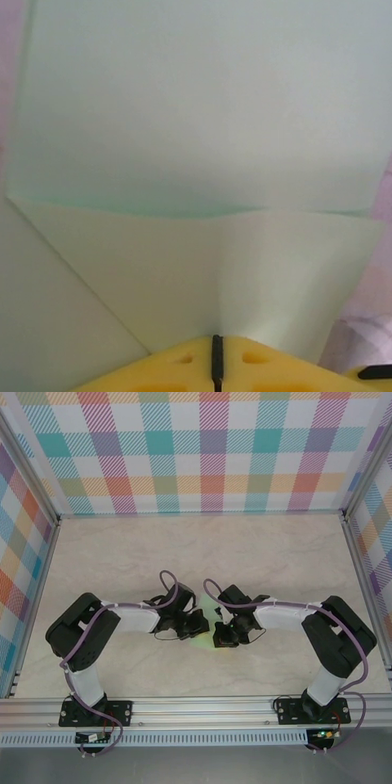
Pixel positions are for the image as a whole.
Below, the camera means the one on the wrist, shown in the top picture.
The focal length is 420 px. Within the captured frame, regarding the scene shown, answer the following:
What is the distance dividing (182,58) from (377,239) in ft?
0.31

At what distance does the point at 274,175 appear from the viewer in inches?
3.44

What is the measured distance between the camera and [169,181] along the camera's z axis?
0.07m

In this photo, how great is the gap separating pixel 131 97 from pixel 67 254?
0.98 inches

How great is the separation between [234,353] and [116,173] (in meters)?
0.04

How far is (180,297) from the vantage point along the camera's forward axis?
0.263 ft

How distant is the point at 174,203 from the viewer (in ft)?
0.24

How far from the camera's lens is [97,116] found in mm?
59

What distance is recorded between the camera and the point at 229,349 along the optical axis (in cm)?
8.0

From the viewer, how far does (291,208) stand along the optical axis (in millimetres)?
95

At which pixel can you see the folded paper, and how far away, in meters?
(230, 102), 0.073 meters

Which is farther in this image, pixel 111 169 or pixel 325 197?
pixel 325 197

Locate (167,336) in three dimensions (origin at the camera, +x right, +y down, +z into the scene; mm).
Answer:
(-5, 27, 82)

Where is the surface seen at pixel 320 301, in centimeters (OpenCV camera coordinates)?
(3.5, 2.9, 11.5)

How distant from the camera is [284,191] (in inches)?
3.59

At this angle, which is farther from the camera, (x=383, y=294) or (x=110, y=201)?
(x=383, y=294)
